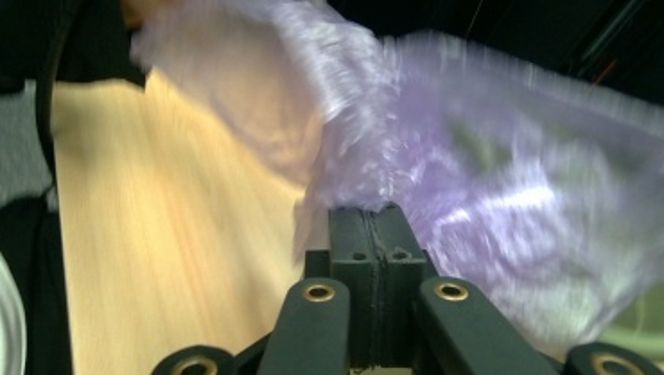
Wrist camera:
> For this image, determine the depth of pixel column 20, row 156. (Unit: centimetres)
Its depth is about 117.7 centimetres.
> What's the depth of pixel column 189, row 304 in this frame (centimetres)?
Around 30.5 centimetres.
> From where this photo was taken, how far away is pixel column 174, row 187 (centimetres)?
About 38.8 centimetres from the camera.
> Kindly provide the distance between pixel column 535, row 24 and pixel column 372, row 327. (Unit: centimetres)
~166.1 centimetres
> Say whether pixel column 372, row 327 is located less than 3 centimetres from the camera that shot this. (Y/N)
N
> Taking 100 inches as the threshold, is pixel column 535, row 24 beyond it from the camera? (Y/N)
N
